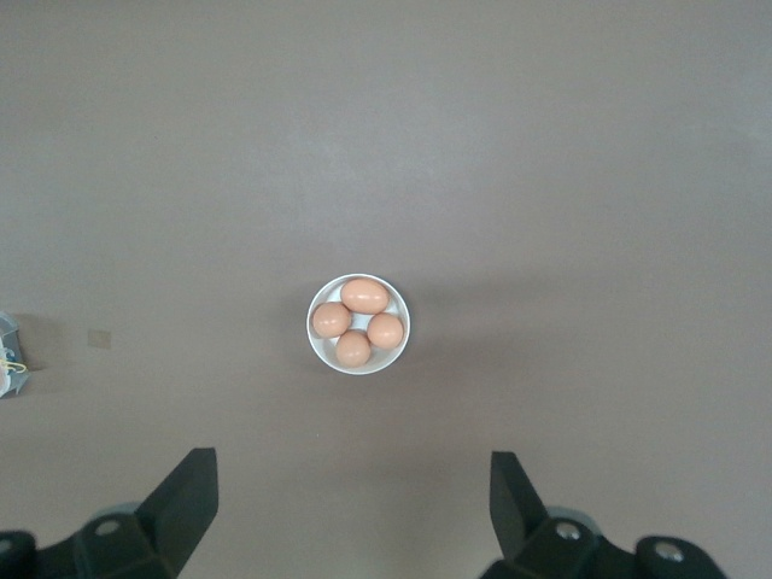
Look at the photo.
Operator: How far forward must the end effector still travel before its fingertips draw level with the orange-brown egg seen at (384, 328)?
Robot: 37.6 cm
Operator: In 3D, how far are the fingertips from the bowl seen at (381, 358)?
Robot: 39.1 cm
Operator: Would the tool's pointing direction hit within 4 cm of the orange-brown egg seen at (384, 328)?
Robot: Yes
